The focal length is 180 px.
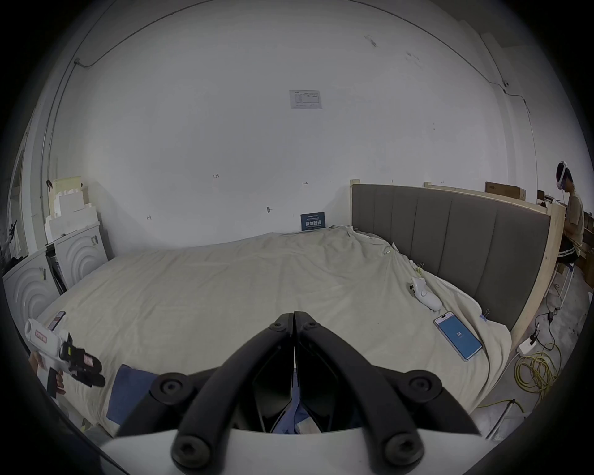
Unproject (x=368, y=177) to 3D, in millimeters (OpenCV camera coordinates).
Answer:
(546, -458, 1222)

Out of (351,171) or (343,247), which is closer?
(343,247)

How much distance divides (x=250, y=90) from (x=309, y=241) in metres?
1.117

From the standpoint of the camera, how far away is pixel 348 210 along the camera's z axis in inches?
50.12

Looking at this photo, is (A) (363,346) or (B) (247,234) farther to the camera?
(B) (247,234)

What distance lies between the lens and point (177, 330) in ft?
1.235

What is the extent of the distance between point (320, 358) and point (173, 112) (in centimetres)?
156.0

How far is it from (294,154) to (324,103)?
0.463m

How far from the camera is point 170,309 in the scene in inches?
17.83

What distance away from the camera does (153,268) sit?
2.466 feet

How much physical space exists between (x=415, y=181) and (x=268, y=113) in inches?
52.39

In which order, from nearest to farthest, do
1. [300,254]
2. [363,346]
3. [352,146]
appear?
[363,346] < [300,254] < [352,146]

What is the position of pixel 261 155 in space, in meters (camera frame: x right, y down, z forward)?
(-0.239, -0.550, 1.079)

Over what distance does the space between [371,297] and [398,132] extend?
139.8 cm

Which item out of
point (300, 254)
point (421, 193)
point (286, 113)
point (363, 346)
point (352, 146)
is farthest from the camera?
point (352, 146)

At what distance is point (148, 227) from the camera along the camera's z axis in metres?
1.073

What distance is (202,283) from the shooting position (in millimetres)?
615

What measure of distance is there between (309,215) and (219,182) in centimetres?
66.8

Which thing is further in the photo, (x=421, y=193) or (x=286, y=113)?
(x=286, y=113)

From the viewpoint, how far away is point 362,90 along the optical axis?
0.997 metres

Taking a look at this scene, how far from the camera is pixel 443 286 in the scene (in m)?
0.395

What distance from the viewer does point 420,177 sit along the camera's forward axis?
4.200 feet

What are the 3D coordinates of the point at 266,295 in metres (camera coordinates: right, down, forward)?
(-0.098, 0.182, 0.537)
